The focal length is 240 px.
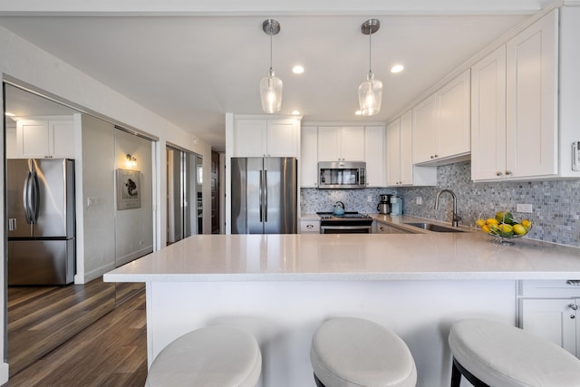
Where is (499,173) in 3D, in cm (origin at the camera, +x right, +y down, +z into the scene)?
(153, -15, 177)

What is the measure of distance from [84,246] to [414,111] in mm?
3936

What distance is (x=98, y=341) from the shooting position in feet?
6.62

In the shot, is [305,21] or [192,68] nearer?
[305,21]

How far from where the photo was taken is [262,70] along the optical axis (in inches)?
88.0

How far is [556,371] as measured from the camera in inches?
30.9

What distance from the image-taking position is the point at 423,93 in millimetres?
2754

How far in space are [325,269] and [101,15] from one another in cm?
197

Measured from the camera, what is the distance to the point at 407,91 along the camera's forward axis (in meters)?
2.71

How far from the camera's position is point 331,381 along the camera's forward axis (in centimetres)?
80

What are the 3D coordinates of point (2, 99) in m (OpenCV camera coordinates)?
(-1.90, -0.62, 1.60)

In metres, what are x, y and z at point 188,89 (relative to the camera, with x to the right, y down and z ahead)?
(-1.13, -1.15, 2.69)

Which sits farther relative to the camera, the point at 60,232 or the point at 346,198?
the point at 346,198

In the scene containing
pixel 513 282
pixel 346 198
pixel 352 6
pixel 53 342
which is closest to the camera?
pixel 513 282

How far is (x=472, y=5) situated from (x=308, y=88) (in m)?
1.47

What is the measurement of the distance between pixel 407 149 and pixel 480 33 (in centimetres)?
159

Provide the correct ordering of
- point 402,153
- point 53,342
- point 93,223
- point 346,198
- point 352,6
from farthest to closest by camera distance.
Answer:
point 346,198 > point 402,153 > point 93,223 > point 53,342 > point 352,6

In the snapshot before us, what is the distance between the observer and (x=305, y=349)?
3.99ft

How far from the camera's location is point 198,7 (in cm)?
145

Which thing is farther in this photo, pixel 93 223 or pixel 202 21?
pixel 93 223

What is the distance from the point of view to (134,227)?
3244 millimetres

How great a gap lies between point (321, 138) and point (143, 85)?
8.05 feet

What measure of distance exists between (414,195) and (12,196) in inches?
168
